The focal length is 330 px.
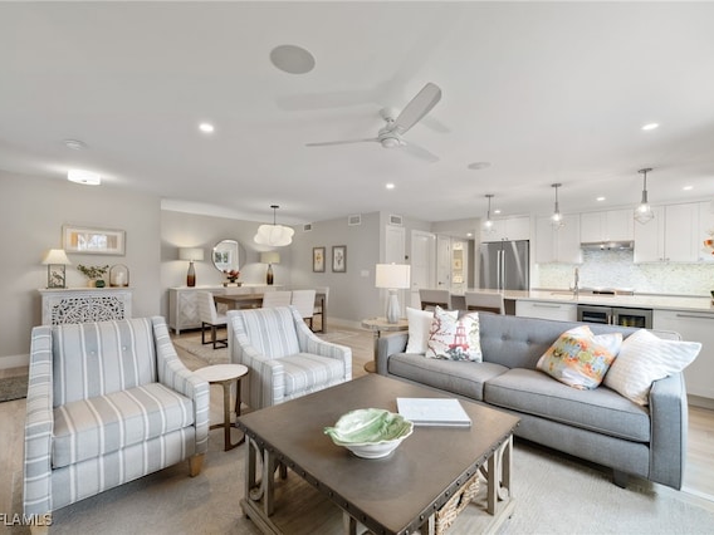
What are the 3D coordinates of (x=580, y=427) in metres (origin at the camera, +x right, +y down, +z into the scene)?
(1.32, 0.95, 1.89)

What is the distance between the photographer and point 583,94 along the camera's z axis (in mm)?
2103

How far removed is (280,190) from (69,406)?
3.52 meters

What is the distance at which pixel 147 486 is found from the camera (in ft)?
6.21

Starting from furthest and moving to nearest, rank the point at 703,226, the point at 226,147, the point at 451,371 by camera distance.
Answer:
the point at 703,226 > the point at 226,147 > the point at 451,371

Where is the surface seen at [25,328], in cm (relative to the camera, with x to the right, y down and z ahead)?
(-415, 77, 428)

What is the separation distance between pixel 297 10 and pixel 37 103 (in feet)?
7.17

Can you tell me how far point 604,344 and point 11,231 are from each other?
6294 millimetres

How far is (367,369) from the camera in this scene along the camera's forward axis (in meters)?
3.18

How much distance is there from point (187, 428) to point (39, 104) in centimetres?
250

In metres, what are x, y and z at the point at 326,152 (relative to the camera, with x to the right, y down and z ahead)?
(-0.30, -1.14, 3.26)

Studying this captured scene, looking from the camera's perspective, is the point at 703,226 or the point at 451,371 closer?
the point at 451,371

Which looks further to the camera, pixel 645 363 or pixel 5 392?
pixel 5 392

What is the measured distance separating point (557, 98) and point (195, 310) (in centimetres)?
617

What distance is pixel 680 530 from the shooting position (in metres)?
1.48

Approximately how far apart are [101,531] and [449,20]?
289 centimetres

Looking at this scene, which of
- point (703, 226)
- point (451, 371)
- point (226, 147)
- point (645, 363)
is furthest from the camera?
point (703, 226)

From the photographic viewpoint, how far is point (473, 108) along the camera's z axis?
2.34 metres

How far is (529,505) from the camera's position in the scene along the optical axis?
1.67 meters

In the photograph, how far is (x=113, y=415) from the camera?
68.7 inches

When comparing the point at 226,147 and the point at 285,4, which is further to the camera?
the point at 226,147

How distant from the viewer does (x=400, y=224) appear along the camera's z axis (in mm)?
6784

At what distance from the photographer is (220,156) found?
11.2ft
